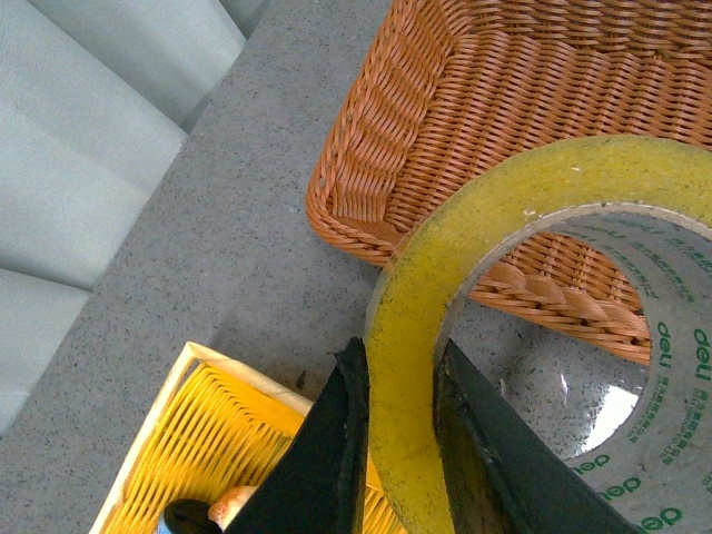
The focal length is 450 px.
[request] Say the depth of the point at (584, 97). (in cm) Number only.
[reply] 29.6
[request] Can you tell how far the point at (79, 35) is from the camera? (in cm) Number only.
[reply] 32.6
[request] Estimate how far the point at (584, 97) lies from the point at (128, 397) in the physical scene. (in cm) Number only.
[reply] 40.2
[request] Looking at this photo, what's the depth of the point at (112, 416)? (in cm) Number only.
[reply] 34.9
